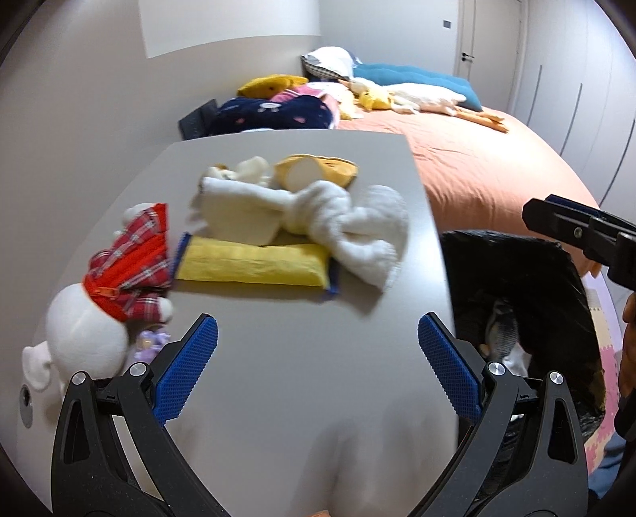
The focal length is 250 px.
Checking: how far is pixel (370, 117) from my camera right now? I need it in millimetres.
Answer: 1163 millimetres
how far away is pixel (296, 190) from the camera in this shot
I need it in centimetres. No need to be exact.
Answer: 24 centimetres
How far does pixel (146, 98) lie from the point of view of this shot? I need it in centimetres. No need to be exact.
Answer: 33 centimetres
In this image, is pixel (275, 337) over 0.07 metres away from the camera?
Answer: yep
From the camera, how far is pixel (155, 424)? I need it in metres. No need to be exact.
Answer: 0.04 metres
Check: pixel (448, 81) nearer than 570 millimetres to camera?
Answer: nope
